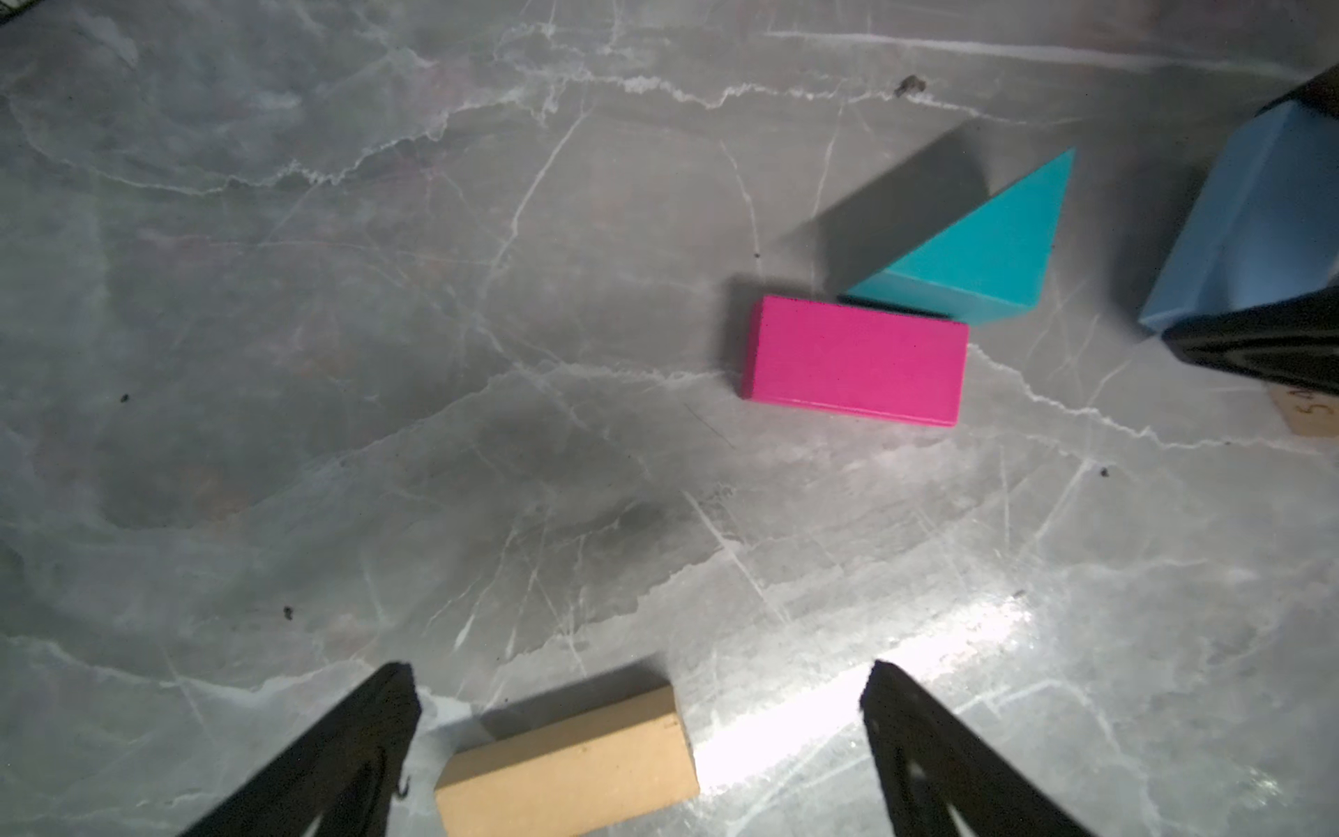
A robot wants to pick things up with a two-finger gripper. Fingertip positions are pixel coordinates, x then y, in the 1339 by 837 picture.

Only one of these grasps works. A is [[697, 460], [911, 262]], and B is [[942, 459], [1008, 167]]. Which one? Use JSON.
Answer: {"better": "B", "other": "finger_hits_object"}

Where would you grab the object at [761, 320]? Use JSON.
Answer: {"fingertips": [[848, 244], [955, 460]]}

